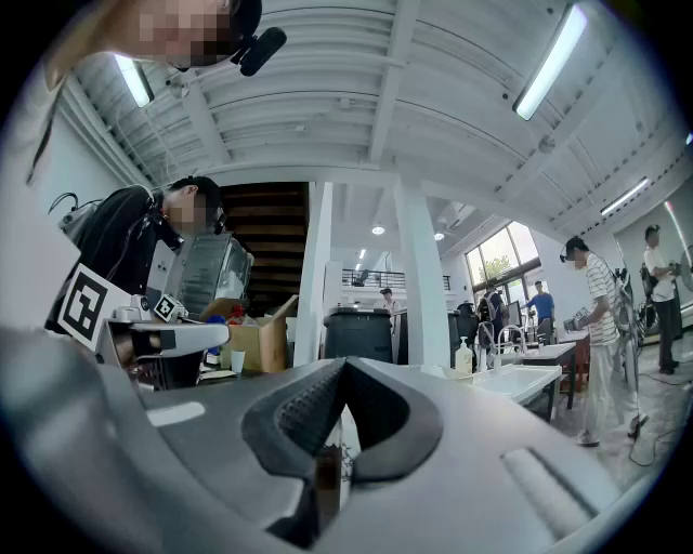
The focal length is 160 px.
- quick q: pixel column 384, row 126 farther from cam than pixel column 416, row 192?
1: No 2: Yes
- 1: No
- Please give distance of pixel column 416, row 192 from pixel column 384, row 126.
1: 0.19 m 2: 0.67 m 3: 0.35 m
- 2: 0.67 m
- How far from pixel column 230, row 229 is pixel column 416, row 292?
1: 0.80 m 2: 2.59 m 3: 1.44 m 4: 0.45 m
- 2: 2.59 m
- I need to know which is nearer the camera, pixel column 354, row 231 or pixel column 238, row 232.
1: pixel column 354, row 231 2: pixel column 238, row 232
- 2: pixel column 238, row 232
